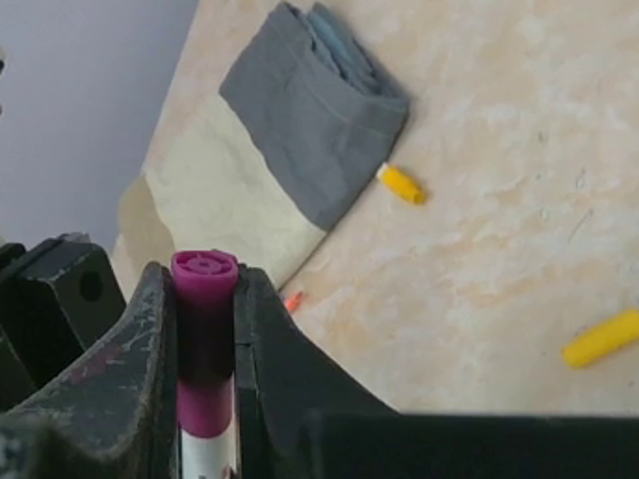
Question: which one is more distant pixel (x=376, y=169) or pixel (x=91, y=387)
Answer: Pixel (x=376, y=169).

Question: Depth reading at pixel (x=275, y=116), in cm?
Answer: About 56.0 cm from the camera.

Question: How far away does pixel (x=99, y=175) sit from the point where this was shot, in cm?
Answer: That's 81.4 cm.

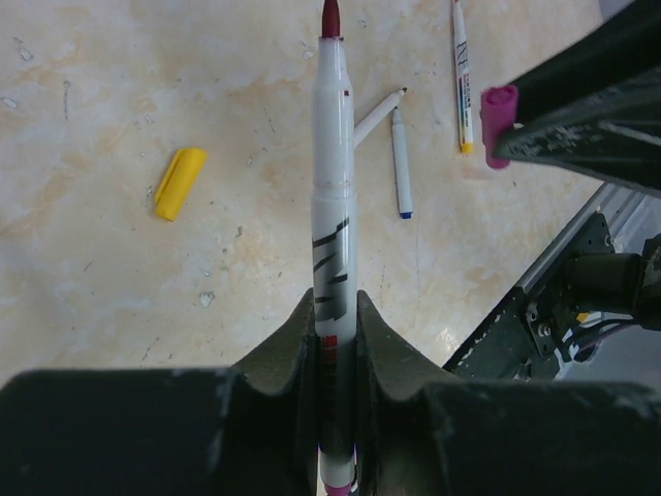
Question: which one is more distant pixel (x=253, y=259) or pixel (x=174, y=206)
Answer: Pixel (x=253, y=259).

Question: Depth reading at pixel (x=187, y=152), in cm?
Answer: About 21.6 cm from the camera.

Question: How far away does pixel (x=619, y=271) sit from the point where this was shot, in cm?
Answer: That's 38.9 cm.

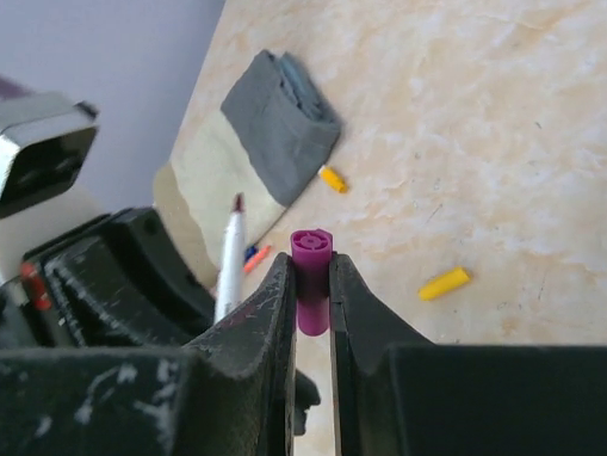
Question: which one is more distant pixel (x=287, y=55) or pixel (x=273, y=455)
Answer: Pixel (x=287, y=55).

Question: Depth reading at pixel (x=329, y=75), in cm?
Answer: About 53.9 cm from the camera.

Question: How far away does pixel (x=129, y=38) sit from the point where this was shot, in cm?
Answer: That's 77.5 cm.

